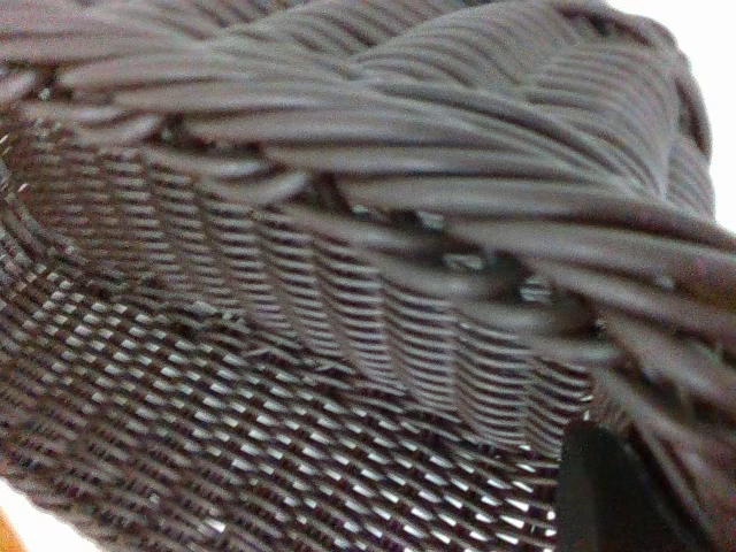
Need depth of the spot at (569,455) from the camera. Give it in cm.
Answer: It's about 12.0 cm away.
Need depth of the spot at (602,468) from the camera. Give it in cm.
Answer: It's about 10.6 cm away.
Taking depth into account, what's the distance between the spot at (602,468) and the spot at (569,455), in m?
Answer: Roughly 0.014 m.
